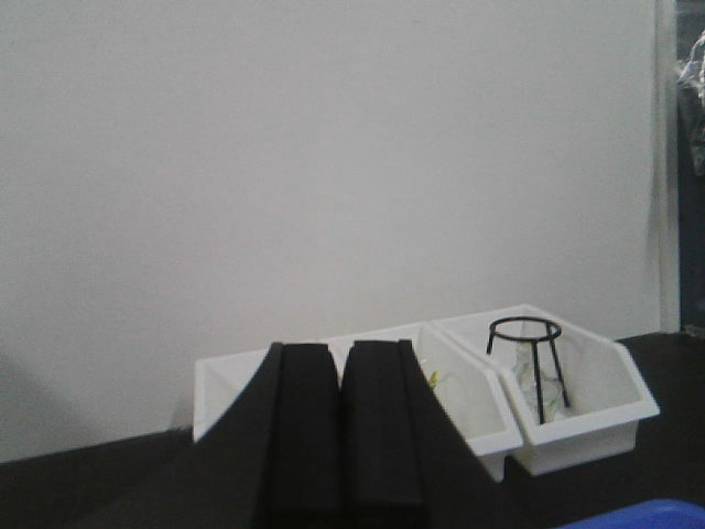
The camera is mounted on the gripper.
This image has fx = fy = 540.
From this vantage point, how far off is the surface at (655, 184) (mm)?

892 mm.

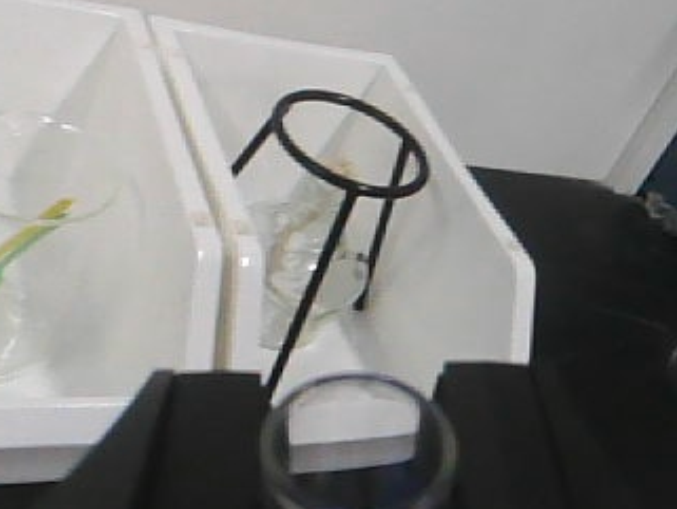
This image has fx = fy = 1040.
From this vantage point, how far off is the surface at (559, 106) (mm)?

792 mm.

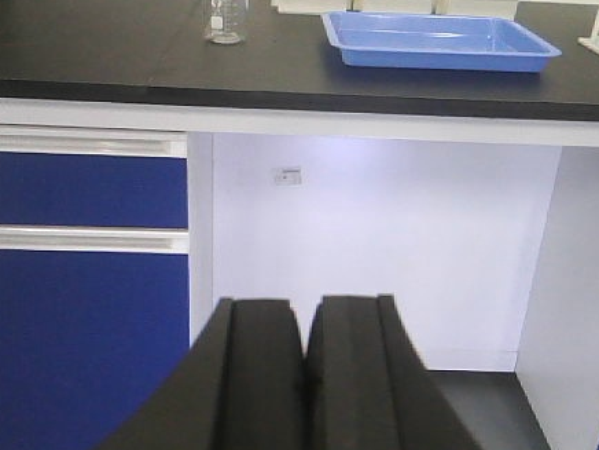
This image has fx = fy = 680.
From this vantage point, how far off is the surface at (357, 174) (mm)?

1289 mm.

